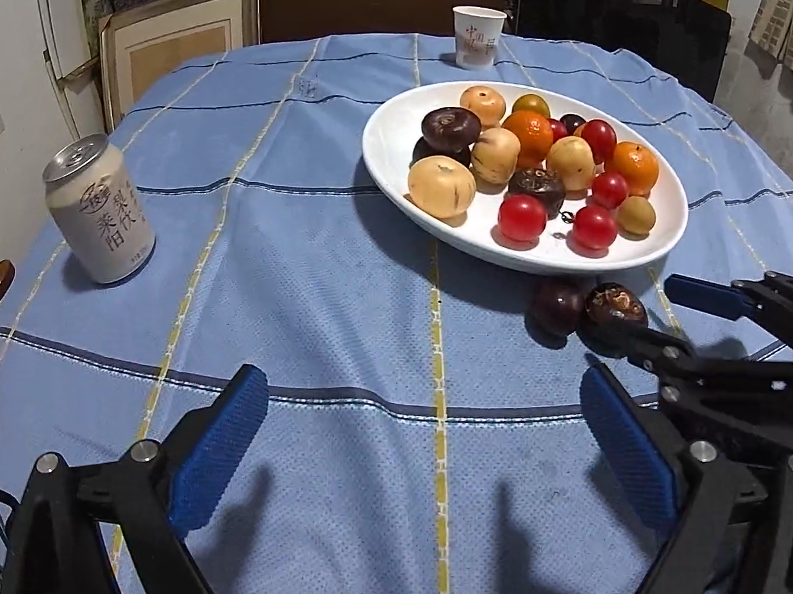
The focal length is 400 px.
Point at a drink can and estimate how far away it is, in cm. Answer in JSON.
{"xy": [92, 198], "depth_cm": 17.1}
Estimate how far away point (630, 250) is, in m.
0.245
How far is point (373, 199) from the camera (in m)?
0.282
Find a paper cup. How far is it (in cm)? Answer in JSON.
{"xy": [477, 25], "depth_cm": 44.1}
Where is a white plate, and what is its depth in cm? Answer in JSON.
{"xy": [391, 134], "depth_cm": 29.9}
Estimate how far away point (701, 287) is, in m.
0.184
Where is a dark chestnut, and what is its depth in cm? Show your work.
Position in the image: (448, 129)
Opposite edges: (422, 130), (481, 130)
Size in pixels = 481 - 422 = 59 px
Real size ≈ 4.2 cm
Distance from the camera = focal length * real size / size in pixels = 400 * 4.2 / 59 = 28.5 cm
